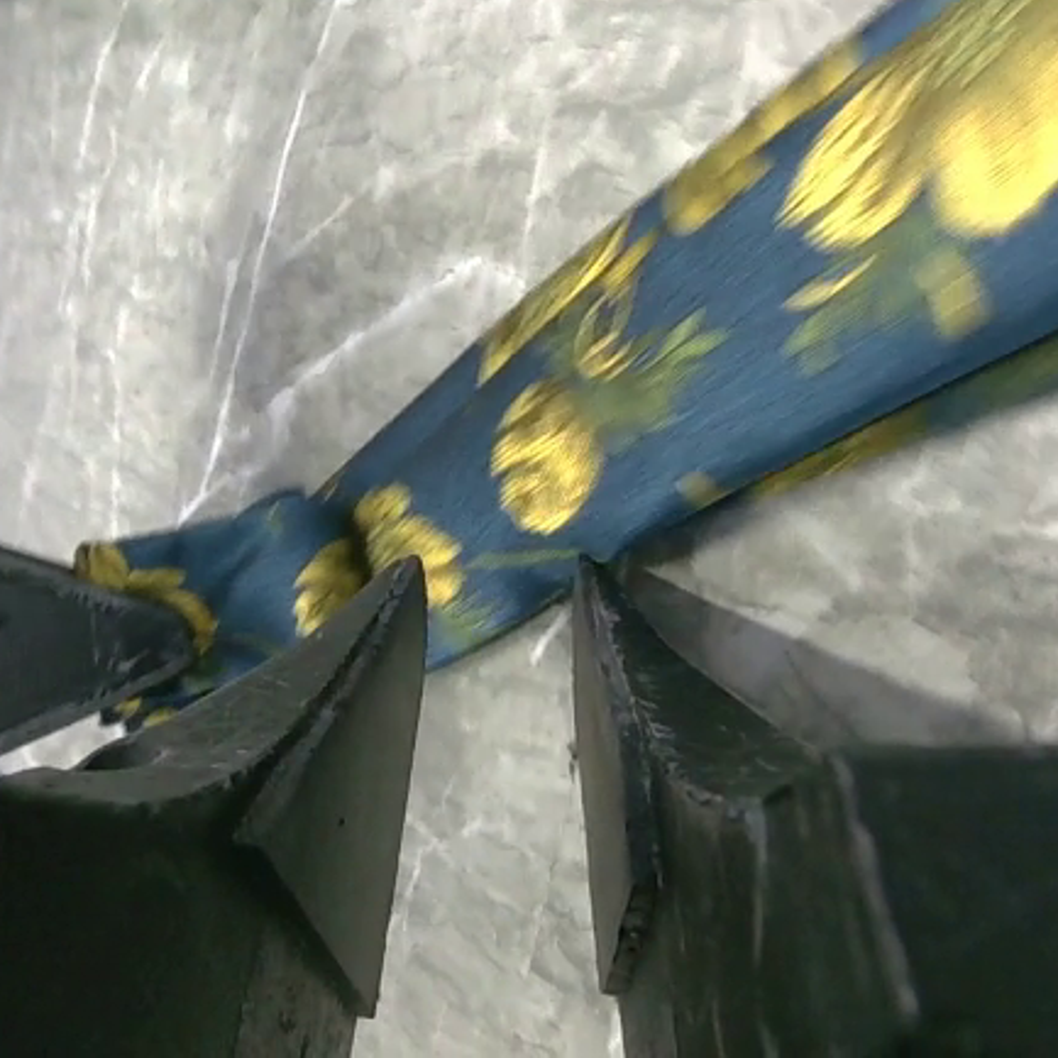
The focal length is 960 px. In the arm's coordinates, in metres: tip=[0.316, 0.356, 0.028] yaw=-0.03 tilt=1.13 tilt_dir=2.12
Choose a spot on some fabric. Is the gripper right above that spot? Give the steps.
Fabric: pixel (1017, 196)
Where the gripper would land: (520, 582)
Error right in the picture ≈ 0.078 m
Error up in the picture ≈ 0.045 m
Picture right, in the arm's axes = (cos(yaw), sin(yaw)) = (cos(-0.03), sin(-0.03)) = (1.000, -0.030)
Picture up, in the arm's axes = (-sin(yaw), cos(yaw)) = (0.030, 1.000)
Move = error right * picture right + error up * picture up = 0.078 * (1.000, -0.030) + 0.045 * (0.030, 1.000) = (0.079, 0.043) m
Target = tip + move = (0.316, 0.356) + (0.079, 0.043) = (0.395, 0.399) m
Length of the move = sqrt(0.079^2 + 0.043^2) = 0.090 m
Lined up (within 0.02 m)? 0.090 >= 0.02, so no
